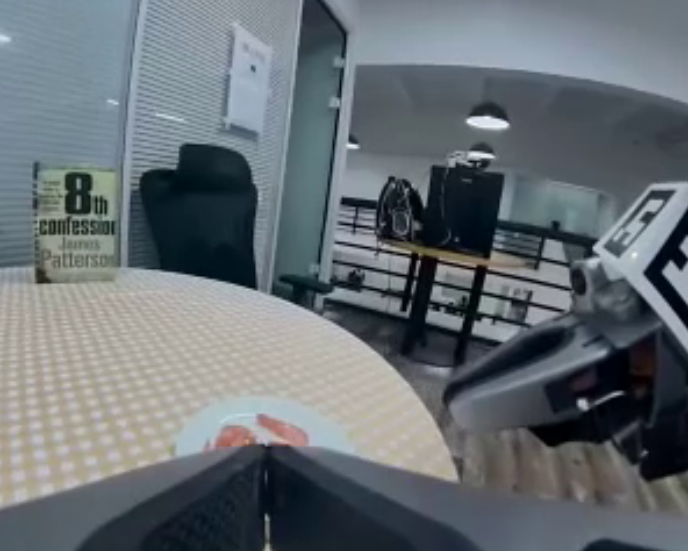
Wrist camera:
Question: The surface at (80, 438): less than 57 centimetres from camera?
Answer: Yes

Question: Estimate how far from the lens the surface at (133, 212) is.
Answer: 105.3 centimetres

Question: Tell me the distance between the camera and the surface at (110, 231).
Answer: 62.3 centimetres

